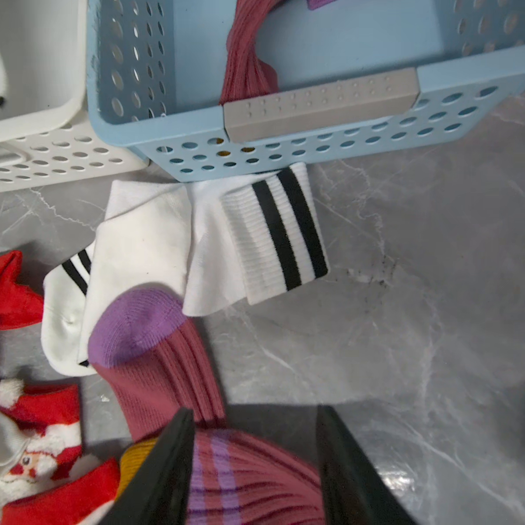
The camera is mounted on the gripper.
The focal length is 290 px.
finger alignment to the blue basket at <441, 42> (cm; positive means right and down): [12.9, -11.9]
the blue basket depth along approach from the gripper tips (cm): 17.6
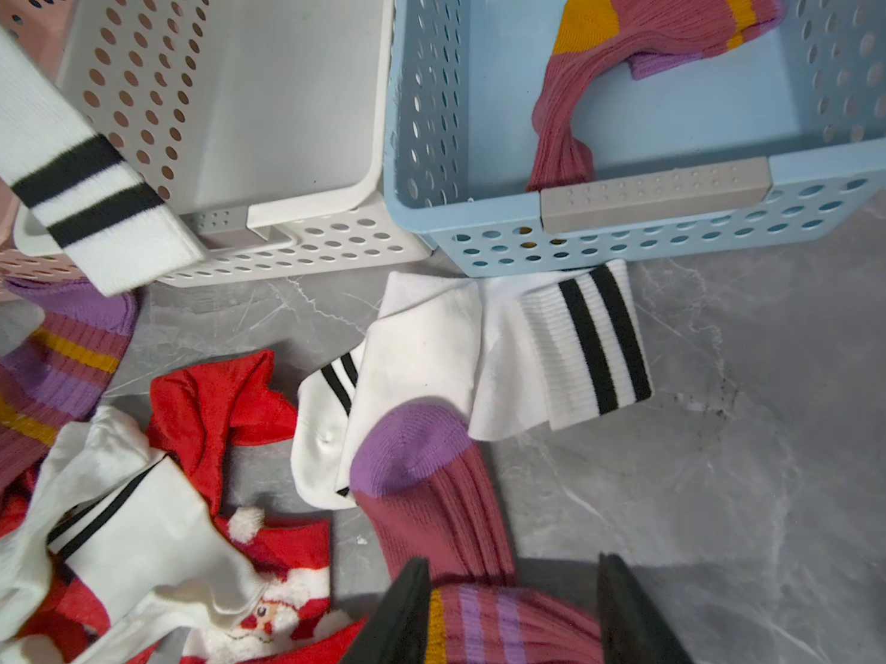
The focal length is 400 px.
finger alignment to the blue basket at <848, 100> (cm; positive means right and down): [16.1, -10.1]
the blue basket depth along approach from the gripper tips (cm): 15.7
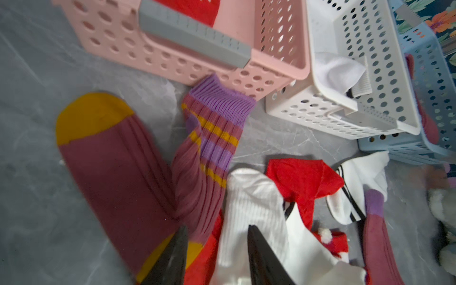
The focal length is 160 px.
finger alignment to the white basket at <353, 32> (cm; positive means right and down): [27.0, -13.1]
the white basket at <353, 32> depth along approach from the gripper tips (cm): 31.8
